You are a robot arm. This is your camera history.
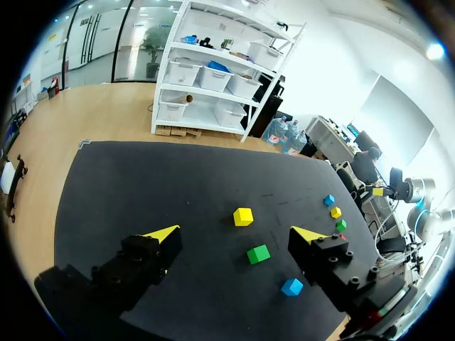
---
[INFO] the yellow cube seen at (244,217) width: 4.0 cm
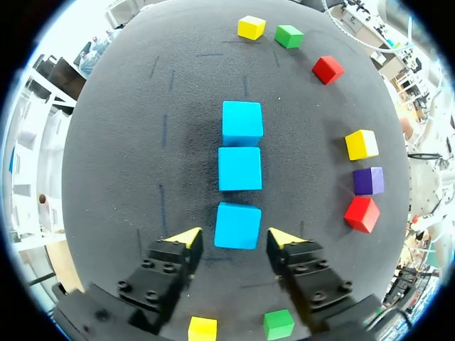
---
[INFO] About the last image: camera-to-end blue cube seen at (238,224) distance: 9.9 cm
